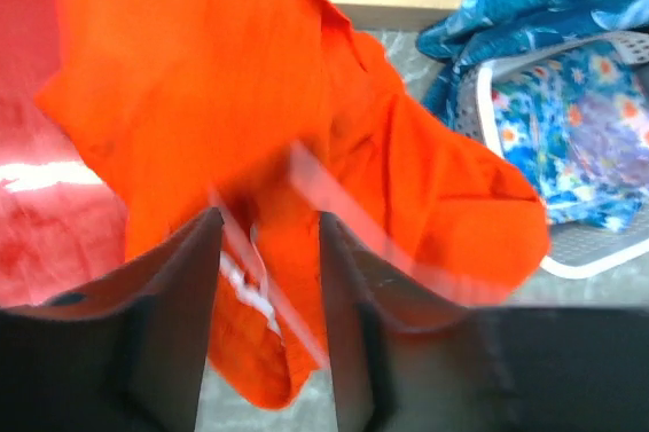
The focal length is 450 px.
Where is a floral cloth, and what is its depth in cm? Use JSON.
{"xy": [577, 120], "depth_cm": 49.3}
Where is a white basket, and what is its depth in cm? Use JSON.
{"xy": [604, 250], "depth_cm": 43.1}
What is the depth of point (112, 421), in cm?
6.5
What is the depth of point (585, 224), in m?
0.471
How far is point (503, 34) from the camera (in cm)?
36.7
